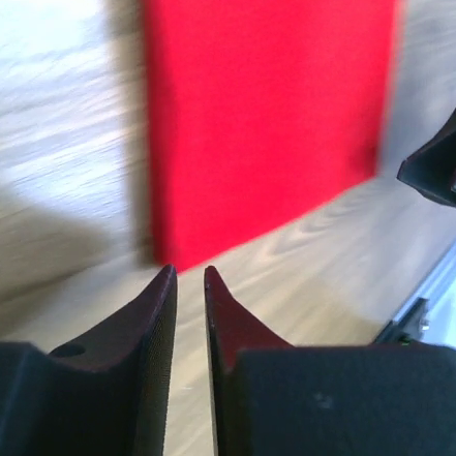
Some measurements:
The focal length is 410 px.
distance from camera to the red cloth @ <270, 60>	0.195 m
the red cloth @ <270, 60> left/right of gripper	right
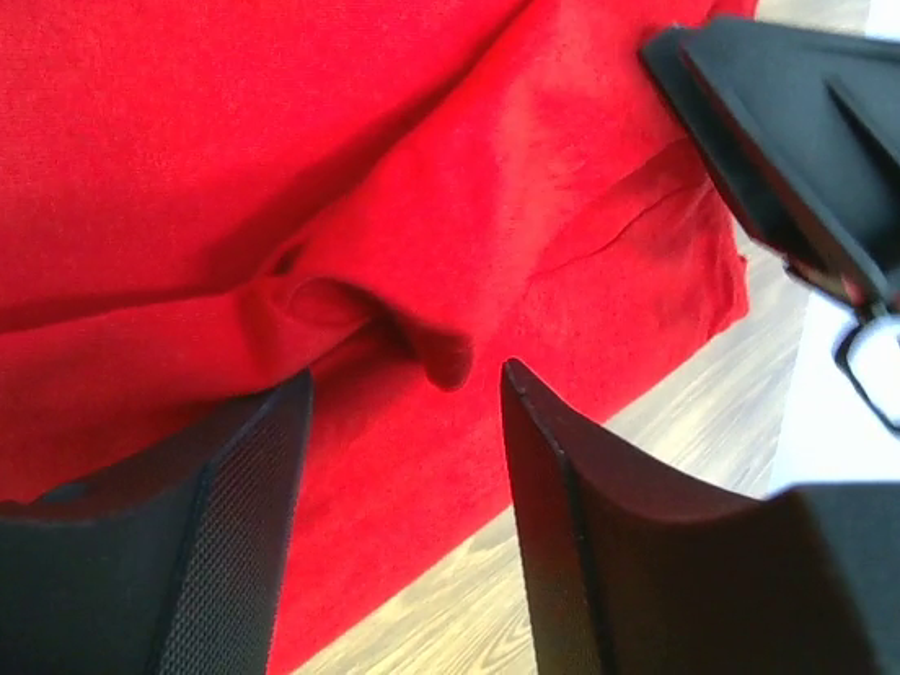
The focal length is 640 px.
distance from camera to the red cloth @ <233, 141>	0.121 m
the red cloth @ <233, 141> left/right of gripper	left
